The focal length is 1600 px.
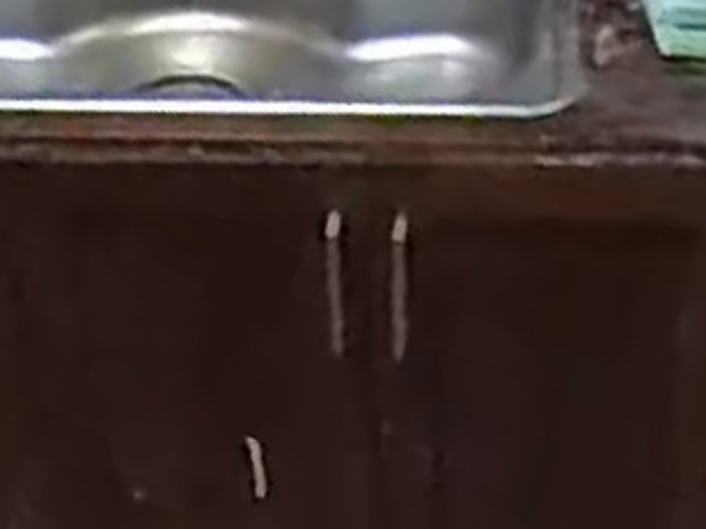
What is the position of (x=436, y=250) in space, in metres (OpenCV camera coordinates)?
(0.075, -0.013, 1.464)

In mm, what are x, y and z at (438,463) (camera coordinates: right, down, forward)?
(79, 187, 1535)

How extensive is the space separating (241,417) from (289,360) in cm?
9.9

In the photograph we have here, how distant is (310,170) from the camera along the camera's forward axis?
4.679 ft

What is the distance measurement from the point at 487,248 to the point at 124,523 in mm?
495

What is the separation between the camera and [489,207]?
55.91 inches

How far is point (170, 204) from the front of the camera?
147.8 centimetres

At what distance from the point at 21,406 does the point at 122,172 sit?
0.987 ft

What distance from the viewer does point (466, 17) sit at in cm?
179.5

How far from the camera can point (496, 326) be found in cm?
147.9

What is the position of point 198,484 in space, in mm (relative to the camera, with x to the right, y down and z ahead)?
(-157, 222, 1625)

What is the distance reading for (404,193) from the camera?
1414 mm

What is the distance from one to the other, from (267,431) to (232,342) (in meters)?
0.099

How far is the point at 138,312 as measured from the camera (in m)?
1.547

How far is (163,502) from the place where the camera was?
5.360ft

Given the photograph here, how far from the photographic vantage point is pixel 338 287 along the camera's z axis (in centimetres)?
143.6

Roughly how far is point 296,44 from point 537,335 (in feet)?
1.798

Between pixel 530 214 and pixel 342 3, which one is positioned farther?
pixel 342 3

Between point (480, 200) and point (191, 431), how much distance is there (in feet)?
1.302
